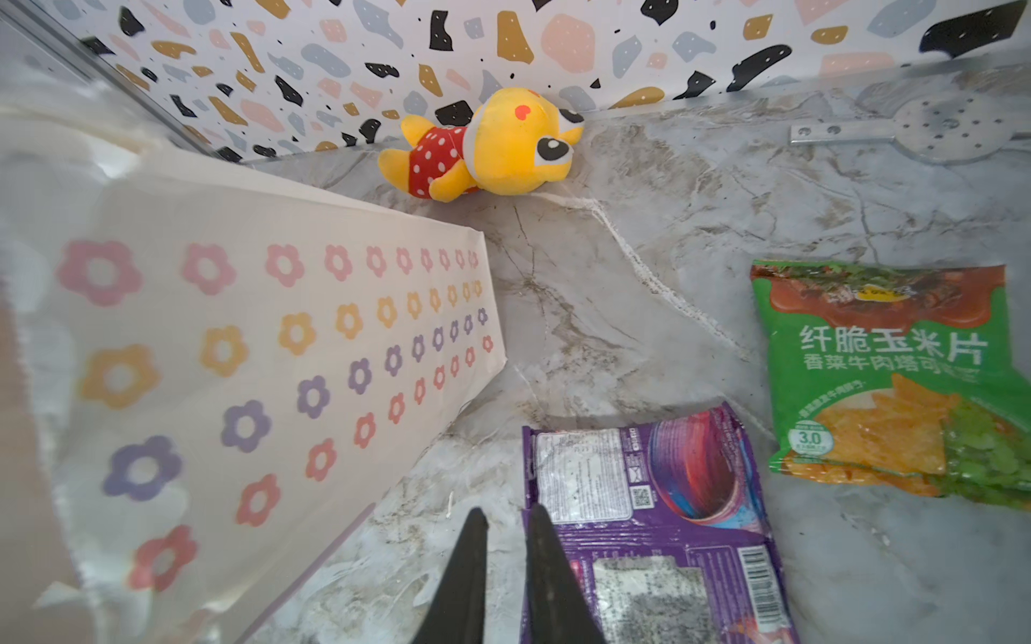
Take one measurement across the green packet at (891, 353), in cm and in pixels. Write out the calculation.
Real size ≈ 12.9 cm
Edge pixels: (888, 484), (894, 268)
Apparent size = √((894 − 888)² + (484 − 268)²) = 216 px
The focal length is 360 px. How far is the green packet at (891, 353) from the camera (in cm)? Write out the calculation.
Depth = focal length × real size ÷ apparent size = 360 × 12.9 ÷ 216 = 21.5 cm
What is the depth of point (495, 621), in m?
0.250
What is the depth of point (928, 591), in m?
0.189
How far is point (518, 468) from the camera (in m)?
0.285
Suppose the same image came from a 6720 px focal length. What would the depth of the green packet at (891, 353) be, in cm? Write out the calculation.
Depth = focal length × real size ÷ apparent size = 6720 × 12.9 ÷ 216 = 401.3 cm
